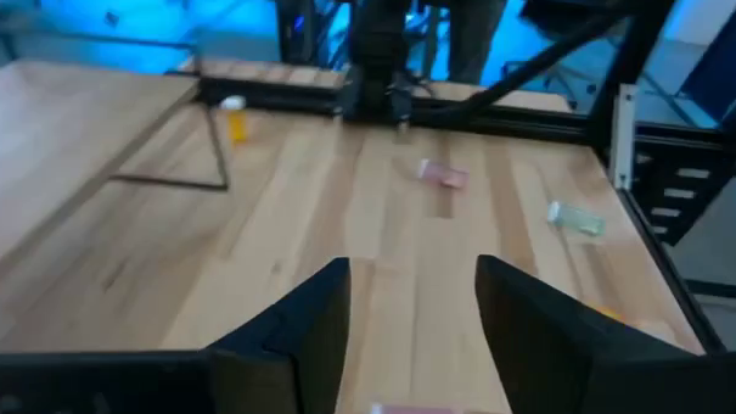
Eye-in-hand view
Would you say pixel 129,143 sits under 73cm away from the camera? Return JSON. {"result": true}
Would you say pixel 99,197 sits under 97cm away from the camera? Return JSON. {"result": true}
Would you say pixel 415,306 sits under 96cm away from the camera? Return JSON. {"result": true}
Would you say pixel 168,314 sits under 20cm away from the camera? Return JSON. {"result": false}
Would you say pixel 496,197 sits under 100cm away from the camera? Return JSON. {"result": true}
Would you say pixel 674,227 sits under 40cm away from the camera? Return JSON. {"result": false}
